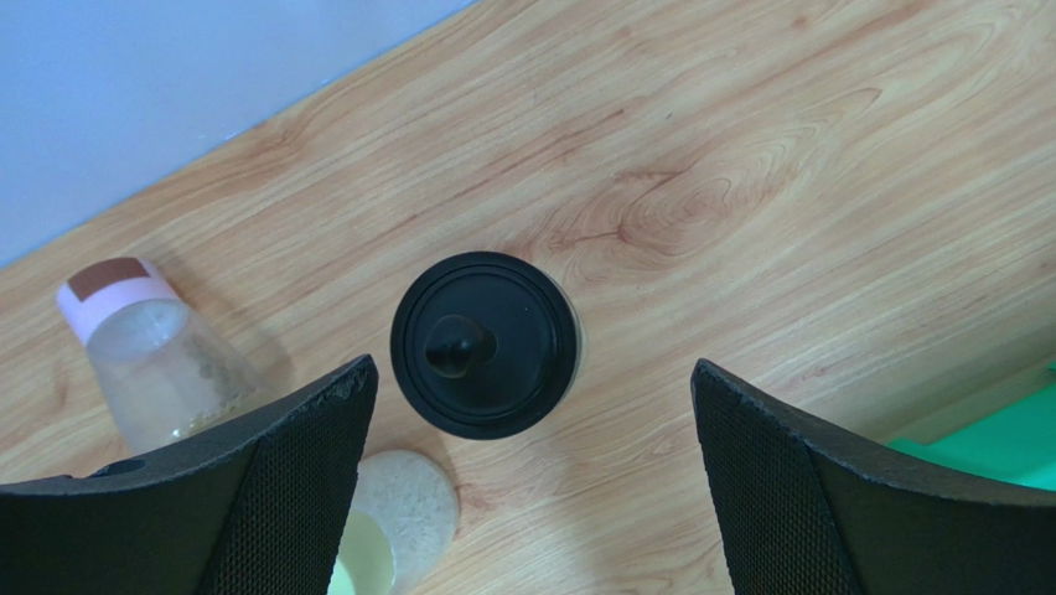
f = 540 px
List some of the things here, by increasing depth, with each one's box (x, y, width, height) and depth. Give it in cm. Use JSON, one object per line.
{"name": "black round lid", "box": [390, 252, 189, 187], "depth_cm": 15.2}
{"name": "green plastic tray", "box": [889, 386, 167, 105], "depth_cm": 21.2}
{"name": "clear plastic cup", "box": [57, 258, 219, 196], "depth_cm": 24.6}

